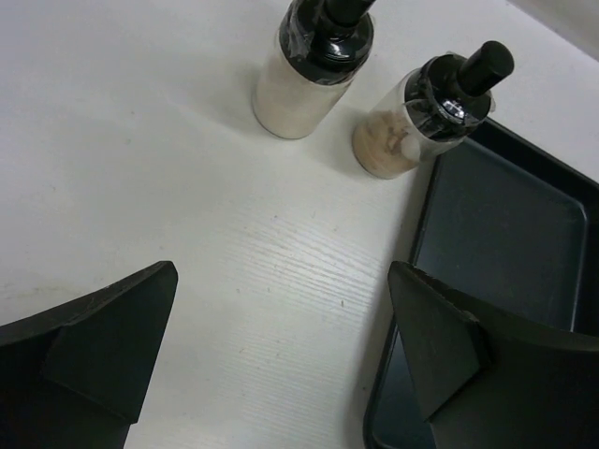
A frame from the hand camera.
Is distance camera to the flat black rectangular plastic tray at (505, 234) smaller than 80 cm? Yep.
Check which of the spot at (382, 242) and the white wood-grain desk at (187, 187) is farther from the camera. That's the spot at (382, 242).
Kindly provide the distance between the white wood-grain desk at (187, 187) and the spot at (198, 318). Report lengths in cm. They're about 10.3 cm apart.
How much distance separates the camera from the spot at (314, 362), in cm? That's 29.8 cm.
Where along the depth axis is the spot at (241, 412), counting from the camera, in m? It's 0.275 m away.
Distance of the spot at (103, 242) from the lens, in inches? Close to 10.5 in.
